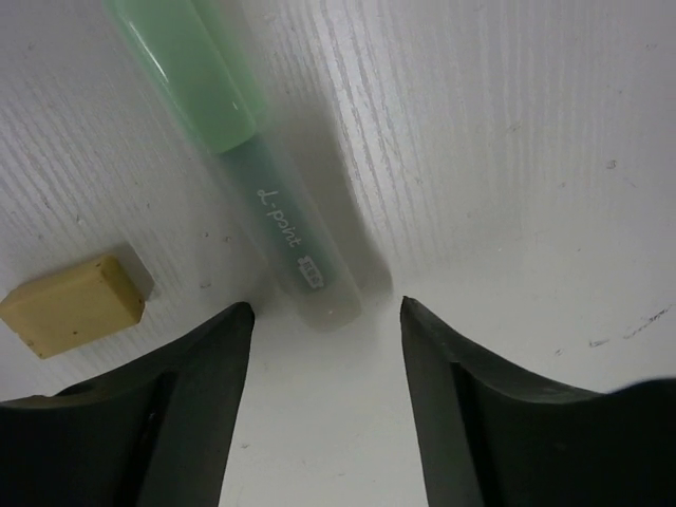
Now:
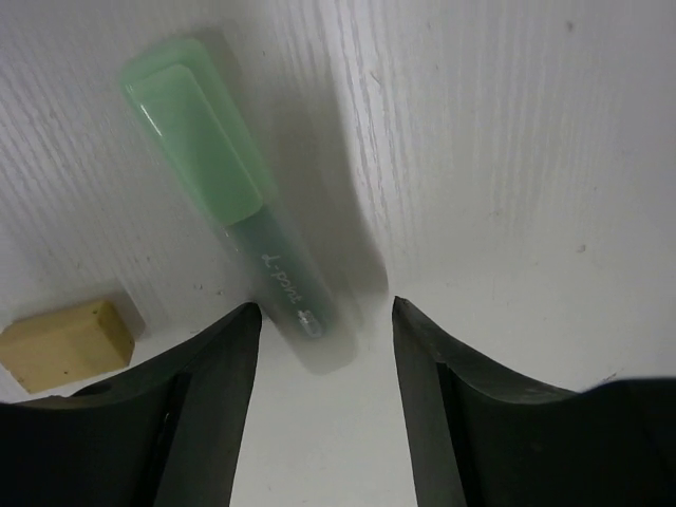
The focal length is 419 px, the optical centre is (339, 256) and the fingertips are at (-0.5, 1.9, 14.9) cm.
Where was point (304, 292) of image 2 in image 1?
[304, 235]
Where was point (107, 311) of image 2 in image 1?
[110, 263]
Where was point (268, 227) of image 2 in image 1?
[263, 159]
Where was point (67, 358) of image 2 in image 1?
[75, 317]
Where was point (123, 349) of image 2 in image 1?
[132, 307]
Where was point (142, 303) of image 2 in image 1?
[147, 257]
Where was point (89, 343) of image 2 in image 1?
[96, 300]
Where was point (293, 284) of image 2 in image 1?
[291, 225]
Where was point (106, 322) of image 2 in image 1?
[110, 275]
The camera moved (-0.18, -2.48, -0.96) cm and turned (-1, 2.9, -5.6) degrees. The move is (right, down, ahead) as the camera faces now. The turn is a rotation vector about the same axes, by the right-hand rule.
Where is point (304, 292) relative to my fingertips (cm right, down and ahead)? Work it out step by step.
Same point in image 1: (304, 235)
Lens distortion: small
With the camera's turn undone = (304, 235) rotated by (1, -2.9, 5.6) degrees = (285, 223)
Parallax in y = 223 - 292 = -69 px
Pixels from centre = 223 - 256 = -33 px
Depth = (focal length × move down - pixels from centre × move ahead) / parallax = (419 × (-2.48) - (-33) × (-0.96)) / (-69) = (-1039.12 - 31.68) / (-69) = -1070.8 / (-69) = 15.5 cm
Right of the camera = (x - centre x) × depth / focal length = (304 - 339) × 15.5 / 419 = -1.3 cm
Down from the camera = (y - centre y) × depth / focal length = (292 - 256) × 15.5 / 419 = 1.3 cm
Offset = (right, down, depth) - fingertips = (-1.3, 1.3, 15.5) - (-0.5, 1.9, 14.9) = (-0.8, -0.6, 0.6) cm
Between the fingers? maybe
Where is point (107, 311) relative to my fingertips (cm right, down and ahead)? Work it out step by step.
Same point in image 1: (110, 263)
Lens distortion: small
With the camera's turn undone = (110, 263) rotated by (1, -2.9, 5.6) degrees = (82, 232)
Parallax in y = 232 - 311 = -79 px
Pixels from centre = 232 - 256 = -24 px
Depth = (focal length × move down - pixels from centre × move ahead) / parallax = (419 × (-2.48) - (-24) × (-0.96)) / (-79) = (-1039.12 - 23.04) / (-79) = -1062.16 / (-79) = 13.4 cm
Right of the camera = (x - centre x) × depth / focal length = (107 - 339) × 13.4 / 419 = -7.4 cm
Down from the camera = (y - centre y) × depth / focal length = (311 - 256) × 13.4 / 419 = 1.8 cm
Offset = (right, down, depth) - fingertips = (-7.4, 1.8, 13.4) - (-0.5, 1.9, 14.9) = (-6.9, -0.1, -1.5) cm
Between the fingers? no
